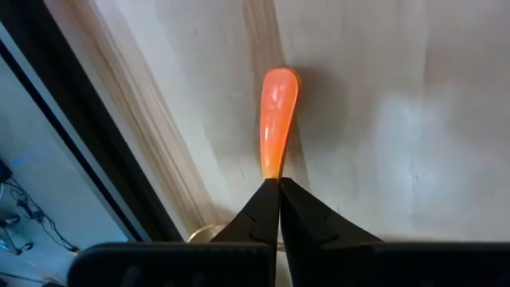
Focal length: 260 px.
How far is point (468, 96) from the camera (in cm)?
7.4
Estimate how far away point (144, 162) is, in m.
0.131
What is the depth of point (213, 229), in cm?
14.3
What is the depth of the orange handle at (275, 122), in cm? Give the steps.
True size ≈ 1.0 cm
Opposite edges: (261, 120), (290, 125)
Size in pixels = sqrt((290 - 261)^2 + (125 - 120)^2) = 29 px
Depth = focal length * true size / size in pixels = 260 * 1.0 / 29 = 9.0 cm
